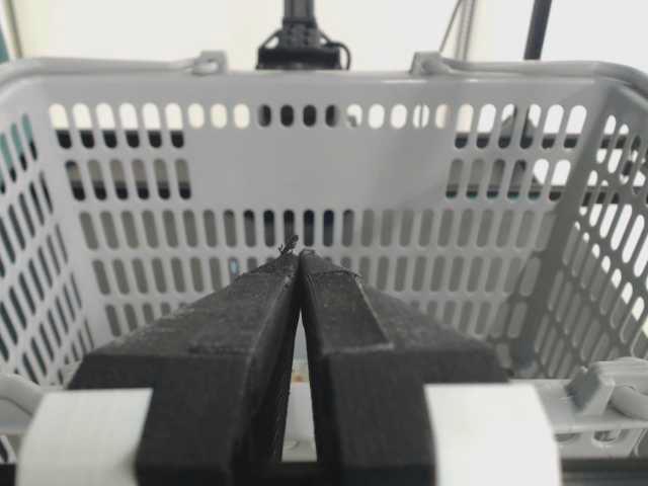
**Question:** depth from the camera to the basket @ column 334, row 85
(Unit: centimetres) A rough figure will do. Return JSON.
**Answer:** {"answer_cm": 45}

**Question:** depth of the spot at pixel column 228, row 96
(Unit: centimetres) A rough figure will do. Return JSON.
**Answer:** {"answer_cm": 45}

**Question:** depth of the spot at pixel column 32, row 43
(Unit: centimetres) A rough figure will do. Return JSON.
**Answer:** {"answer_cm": 128}

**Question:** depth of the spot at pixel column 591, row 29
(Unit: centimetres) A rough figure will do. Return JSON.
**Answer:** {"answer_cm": 135}

